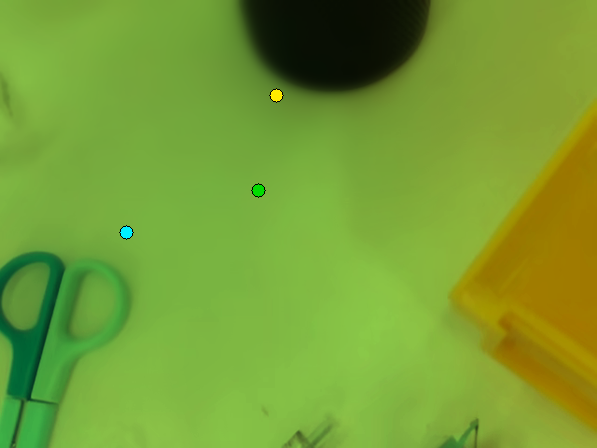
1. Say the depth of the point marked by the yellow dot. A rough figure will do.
The point marked by the yellow dot sits about 0.24 metres away.
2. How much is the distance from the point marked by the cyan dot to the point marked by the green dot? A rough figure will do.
About 0.06 metres apart.
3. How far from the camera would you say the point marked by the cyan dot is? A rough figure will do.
About 0.23 metres.
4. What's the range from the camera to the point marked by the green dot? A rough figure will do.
Its depth is about 0.23 metres.
